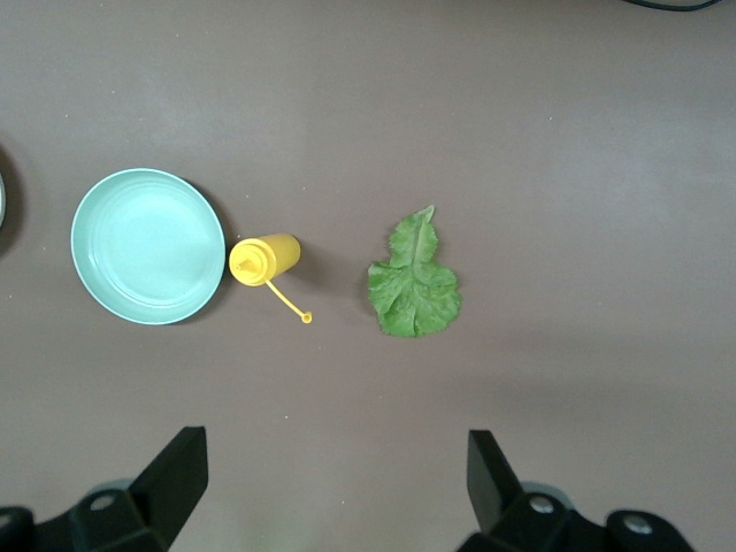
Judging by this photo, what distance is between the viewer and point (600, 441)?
0.61 meters

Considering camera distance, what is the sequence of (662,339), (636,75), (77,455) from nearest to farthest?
1. (636,75)
2. (662,339)
3. (77,455)

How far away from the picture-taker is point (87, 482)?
0.64 m

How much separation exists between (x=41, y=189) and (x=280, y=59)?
0.36 meters

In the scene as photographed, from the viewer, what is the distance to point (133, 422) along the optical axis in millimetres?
627

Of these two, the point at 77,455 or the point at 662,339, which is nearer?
the point at 662,339

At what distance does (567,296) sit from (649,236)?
126 mm

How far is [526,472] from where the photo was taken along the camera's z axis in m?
0.62

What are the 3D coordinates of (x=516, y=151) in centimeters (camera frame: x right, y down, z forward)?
(18.1, -15.7, 55.1)

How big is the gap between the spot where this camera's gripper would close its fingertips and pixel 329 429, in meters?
0.48

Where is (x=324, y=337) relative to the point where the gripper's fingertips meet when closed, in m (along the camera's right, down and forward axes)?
(-0.051, 0.020, 0.434)

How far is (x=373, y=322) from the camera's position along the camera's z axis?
593 millimetres

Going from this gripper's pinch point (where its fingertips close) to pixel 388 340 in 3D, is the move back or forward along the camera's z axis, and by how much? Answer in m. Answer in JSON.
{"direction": "forward", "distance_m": 0.433}

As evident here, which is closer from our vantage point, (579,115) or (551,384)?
(579,115)

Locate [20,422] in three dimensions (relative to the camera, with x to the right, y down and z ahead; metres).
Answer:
(-0.503, 0.208, 0.633)

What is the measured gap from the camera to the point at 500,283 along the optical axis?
1.898ft

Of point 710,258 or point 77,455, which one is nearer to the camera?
point 710,258

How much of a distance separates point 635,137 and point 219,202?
0.53 metres

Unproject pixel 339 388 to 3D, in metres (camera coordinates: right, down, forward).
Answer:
(-0.043, 0.151, 0.609)

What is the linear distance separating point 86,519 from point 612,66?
640mm

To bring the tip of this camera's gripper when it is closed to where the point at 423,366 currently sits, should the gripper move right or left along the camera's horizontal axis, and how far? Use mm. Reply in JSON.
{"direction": "right", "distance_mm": 82}

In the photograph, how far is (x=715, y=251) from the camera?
0.56m

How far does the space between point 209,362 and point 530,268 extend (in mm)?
448

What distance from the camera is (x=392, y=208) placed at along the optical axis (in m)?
0.57

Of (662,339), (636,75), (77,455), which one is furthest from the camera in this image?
(77,455)

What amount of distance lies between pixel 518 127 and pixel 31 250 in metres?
0.66

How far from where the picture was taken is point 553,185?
0.56m
